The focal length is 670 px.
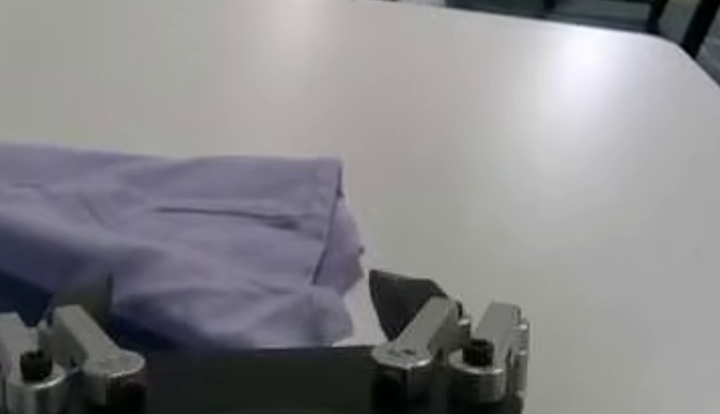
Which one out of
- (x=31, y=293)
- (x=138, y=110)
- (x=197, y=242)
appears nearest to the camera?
(x=31, y=293)

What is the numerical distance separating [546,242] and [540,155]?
0.09 meters

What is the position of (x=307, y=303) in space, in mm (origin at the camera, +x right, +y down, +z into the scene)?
(-22, 39, 277)

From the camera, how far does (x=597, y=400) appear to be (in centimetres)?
27.6

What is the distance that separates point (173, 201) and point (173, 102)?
0.11 metres

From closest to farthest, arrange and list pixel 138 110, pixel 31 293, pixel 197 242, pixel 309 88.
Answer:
pixel 31 293 → pixel 197 242 → pixel 138 110 → pixel 309 88

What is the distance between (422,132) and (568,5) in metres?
3.04

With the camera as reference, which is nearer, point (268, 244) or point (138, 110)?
point (268, 244)

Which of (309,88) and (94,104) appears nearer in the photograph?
(94,104)

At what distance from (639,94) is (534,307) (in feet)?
0.86

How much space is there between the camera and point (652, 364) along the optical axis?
297 mm

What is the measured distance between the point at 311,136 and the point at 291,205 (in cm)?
8.2

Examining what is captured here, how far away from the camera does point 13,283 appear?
0.855 ft

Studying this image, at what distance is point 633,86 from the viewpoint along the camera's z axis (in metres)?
0.52

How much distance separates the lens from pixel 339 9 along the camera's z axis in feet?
1.84

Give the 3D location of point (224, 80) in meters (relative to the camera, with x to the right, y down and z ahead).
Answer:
(-0.090, -0.083, 0.432)

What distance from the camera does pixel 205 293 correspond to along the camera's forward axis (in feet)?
0.87

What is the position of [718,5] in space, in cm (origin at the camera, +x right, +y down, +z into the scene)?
(99.0, -56.6, 202.3)

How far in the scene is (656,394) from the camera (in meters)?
0.28

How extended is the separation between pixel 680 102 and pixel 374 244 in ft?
0.98

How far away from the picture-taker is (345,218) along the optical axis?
33.0 centimetres

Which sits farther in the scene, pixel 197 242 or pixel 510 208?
pixel 510 208

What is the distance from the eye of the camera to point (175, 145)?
1.198 ft
